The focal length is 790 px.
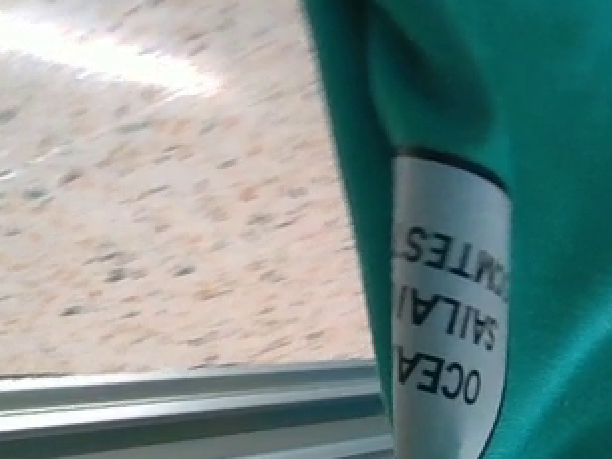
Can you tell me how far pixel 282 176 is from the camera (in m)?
0.188

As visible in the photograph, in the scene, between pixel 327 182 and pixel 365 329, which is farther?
pixel 365 329

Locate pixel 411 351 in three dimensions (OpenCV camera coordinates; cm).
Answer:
(1.3, 1.4, 9.1)

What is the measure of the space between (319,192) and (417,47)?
0.089 m

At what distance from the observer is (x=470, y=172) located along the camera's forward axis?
0.096 m

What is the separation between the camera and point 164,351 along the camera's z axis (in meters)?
0.209

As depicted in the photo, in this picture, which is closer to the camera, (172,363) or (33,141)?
(33,141)

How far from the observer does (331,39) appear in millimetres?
116

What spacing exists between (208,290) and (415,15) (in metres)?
0.109

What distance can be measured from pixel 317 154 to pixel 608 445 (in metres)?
0.092

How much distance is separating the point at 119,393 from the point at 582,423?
0.122m

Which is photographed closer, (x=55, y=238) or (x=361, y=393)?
(x=55, y=238)

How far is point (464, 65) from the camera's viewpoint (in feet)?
0.355

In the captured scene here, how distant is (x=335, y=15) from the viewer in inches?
4.60

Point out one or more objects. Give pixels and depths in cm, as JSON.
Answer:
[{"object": "white tag", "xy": [447, 304], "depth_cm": 9.2}]

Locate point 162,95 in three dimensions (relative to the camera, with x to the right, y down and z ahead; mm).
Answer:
(-27, -26, 158)

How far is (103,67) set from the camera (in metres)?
0.148

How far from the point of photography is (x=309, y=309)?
0.745 feet
